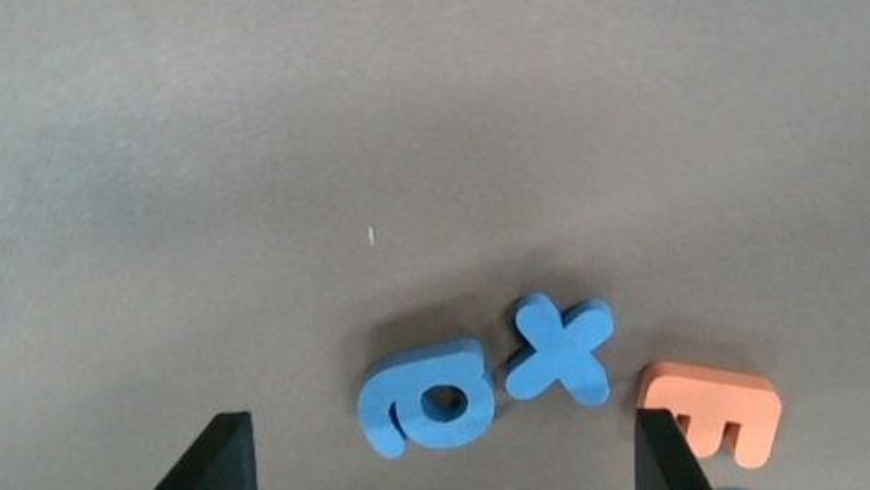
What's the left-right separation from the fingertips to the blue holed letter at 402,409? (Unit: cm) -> 1.0 left
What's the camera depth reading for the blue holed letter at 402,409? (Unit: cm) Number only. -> 16.8
